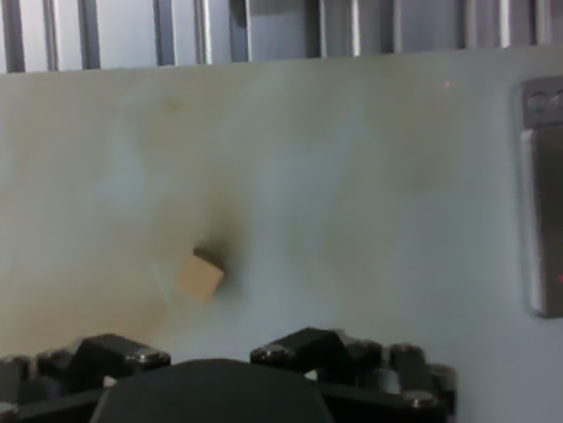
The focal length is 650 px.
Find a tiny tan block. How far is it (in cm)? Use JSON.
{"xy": [199, 278], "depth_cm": 34.3}
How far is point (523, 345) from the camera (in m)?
0.35
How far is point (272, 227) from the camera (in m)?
0.35
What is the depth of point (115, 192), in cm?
34.6
